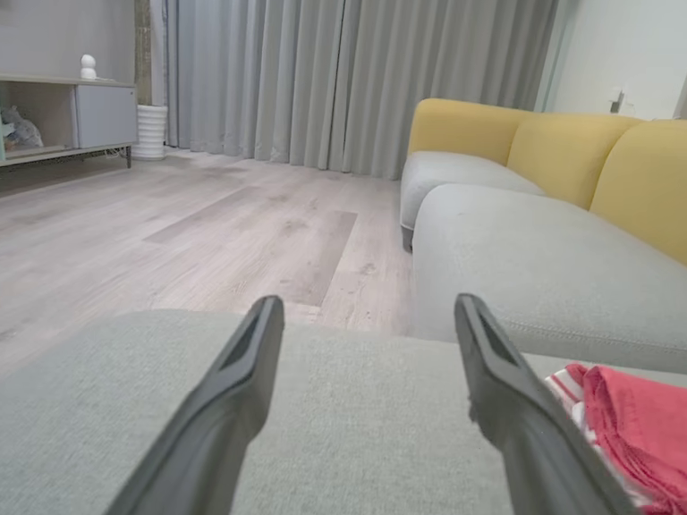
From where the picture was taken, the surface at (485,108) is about 266 cm away.
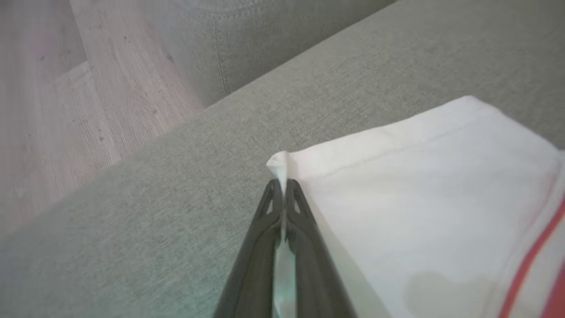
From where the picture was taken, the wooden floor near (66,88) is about 64 cm away.
